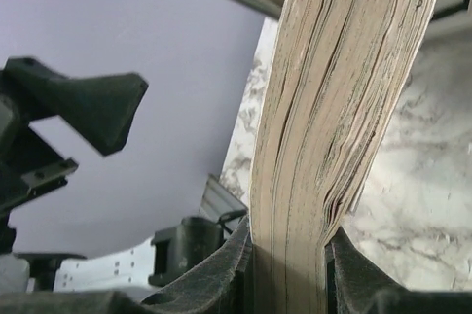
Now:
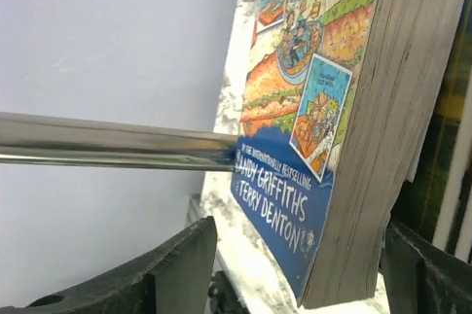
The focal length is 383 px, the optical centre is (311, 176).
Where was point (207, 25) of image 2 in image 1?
[241, 22]
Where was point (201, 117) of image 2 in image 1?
[227, 100]
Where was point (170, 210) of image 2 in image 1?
[189, 186]
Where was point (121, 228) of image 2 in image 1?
[142, 197]
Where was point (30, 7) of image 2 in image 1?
out of view
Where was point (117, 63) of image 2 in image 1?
[167, 41]
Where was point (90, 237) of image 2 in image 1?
[113, 202]
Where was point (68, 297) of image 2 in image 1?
on the gripper
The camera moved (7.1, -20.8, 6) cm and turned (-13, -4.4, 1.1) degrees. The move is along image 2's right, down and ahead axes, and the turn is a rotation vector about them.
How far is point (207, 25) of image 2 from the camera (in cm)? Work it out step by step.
In image 1: (241, 22)
Lens distortion: small
Corrected for the turn = (241, 22) rotated by (13, 4.4, -1.1) degrees = (260, -87)
Shift in y = -87 − 25 = -112 px
Pixels from centre = -87 − 176 = -263 px
Depth = (focal length × move down − pixels from centre × move ahead) ÷ shift = (383 × (-20.8) − (-263) × 6) ÷ (-112) = (-7966.4 − (-1578)) ÷ (-112) = -6388.4 ÷ (-112) = 57.0 cm
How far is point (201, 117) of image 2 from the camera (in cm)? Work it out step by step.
In image 1: (227, 100)
Lens distortion: small
Corrected for the turn = (227, 100) rotated by (13, 4.4, -1.1) degrees = (250, 7)
Shift in y = 7 − 117 = -110 px
Pixels from centre = 7 − 176 = -169 px
Depth = (focal length × move down − pixels from centre × move ahead) ÷ shift = (383 × (-20.8) − (-169) × 6) ÷ (-110) = (-7966.4 − (-1014)) ÷ (-110) = -6952.4 ÷ (-110) = 63.2 cm
